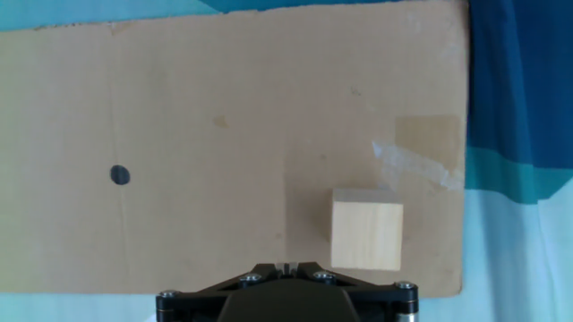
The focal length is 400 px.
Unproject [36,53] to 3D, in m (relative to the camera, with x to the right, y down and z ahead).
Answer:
(-0.266, -0.119, 0.424)

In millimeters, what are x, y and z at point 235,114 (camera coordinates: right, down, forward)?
(-55, -54, 409)

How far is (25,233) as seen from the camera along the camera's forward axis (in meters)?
0.45

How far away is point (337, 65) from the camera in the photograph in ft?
1.29

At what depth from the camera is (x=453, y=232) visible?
405mm

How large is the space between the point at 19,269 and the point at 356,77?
43.3cm

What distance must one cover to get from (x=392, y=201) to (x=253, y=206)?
0.471ft

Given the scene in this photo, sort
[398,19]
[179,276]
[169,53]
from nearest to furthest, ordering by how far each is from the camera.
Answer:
[398,19] < [169,53] < [179,276]

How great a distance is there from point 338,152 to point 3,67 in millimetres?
367

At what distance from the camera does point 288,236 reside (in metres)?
0.42

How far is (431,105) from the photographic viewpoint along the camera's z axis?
1.276ft

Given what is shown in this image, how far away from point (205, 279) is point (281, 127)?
0.18 meters

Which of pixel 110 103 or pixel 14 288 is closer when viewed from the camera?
pixel 110 103

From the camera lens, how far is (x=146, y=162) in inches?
16.79

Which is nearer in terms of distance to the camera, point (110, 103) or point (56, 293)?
point (110, 103)

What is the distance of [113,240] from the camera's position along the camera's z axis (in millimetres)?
444

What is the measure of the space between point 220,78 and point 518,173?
11.59 inches

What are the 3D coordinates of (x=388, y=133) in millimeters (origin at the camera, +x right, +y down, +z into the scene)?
(96, -33, 396)

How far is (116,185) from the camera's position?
1.423 ft

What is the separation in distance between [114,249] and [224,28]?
0.872 feet

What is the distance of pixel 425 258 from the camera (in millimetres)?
412

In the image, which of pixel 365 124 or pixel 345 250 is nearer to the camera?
pixel 345 250

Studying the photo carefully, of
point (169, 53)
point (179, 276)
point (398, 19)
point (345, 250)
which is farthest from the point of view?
point (179, 276)
